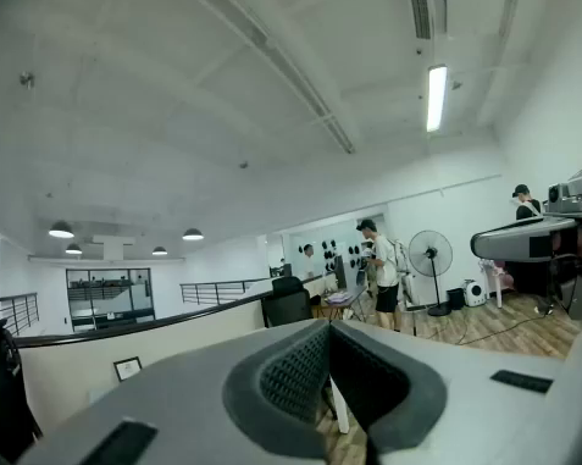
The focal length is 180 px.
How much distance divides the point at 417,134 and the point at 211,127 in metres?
3.816

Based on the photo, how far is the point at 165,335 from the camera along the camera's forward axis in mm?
976

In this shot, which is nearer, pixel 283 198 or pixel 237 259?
pixel 283 198

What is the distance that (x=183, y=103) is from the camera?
221.5 cm

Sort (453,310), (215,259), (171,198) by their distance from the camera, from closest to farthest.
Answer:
(453,310) < (171,198) < (215,259)

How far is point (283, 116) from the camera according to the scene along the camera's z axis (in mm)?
2755

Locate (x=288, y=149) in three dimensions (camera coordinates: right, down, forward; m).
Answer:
(-0.088, -1.737, 3.692)

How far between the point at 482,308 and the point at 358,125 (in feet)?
12.460

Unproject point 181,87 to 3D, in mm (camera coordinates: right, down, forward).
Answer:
(-1532, -1876, 1944)

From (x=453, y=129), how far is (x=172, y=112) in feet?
16.008

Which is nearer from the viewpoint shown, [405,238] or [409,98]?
[409,98]

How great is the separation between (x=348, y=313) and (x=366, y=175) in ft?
9.157

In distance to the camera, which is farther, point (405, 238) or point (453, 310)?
point (405, 238)

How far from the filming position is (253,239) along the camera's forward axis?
205.28 inches

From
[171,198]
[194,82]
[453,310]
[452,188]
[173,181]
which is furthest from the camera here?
[171,198]

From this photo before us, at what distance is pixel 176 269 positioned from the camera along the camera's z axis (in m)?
7.358

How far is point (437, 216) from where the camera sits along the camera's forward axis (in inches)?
105.56

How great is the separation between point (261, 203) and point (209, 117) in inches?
98.88

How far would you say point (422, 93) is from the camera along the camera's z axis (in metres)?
1.923

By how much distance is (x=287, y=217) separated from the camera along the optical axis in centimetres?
440.3

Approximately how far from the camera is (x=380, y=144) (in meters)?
3.239

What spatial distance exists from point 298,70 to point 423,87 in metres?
1.843

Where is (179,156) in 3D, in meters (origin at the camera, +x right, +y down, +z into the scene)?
(-2.253, -1.473, 3.366)
